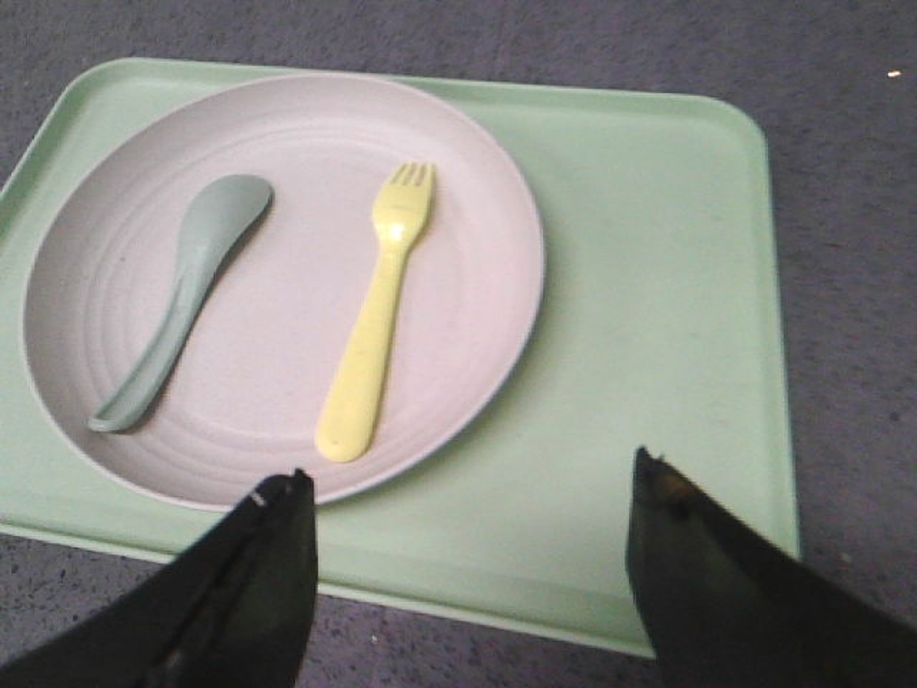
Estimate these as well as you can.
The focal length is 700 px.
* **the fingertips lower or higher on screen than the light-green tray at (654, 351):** Lower
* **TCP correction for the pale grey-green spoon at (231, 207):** Left 11 cm / up 1 cm
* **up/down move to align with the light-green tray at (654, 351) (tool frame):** Down 5 cm
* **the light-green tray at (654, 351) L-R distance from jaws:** Right 8 cm
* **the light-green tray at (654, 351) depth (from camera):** 30 cm
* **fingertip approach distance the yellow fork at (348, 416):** 16 cm
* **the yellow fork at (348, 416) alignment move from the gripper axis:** Left 5 cm / down 7 cm
